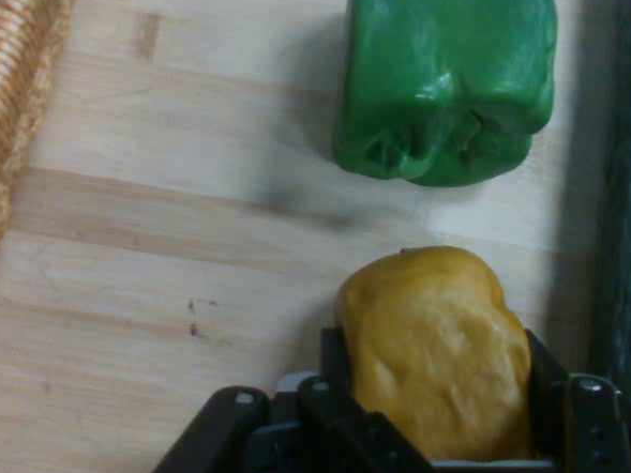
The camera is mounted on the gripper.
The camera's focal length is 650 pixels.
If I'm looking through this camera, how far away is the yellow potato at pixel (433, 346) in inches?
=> Roughly 5.9 inches
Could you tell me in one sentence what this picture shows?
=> A black gripper holds a lumpy yellow object over a pale wooden surface, with a shiny green pepper beyond it and part of a woven item at the left edge.
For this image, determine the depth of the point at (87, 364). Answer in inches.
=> Roughly 8.5 inches
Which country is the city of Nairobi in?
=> Kenya
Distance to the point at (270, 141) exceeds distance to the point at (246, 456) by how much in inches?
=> Roughly 4.3 inches
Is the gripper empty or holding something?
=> Holding something
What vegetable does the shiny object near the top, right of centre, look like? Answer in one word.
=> Pepper
